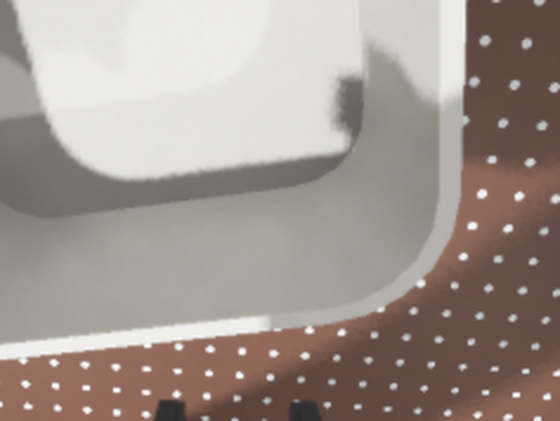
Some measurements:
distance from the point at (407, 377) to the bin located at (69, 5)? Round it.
24 cm
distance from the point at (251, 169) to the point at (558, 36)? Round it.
13 cm
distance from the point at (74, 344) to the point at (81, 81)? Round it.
10 cm
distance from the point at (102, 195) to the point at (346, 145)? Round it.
11 cm
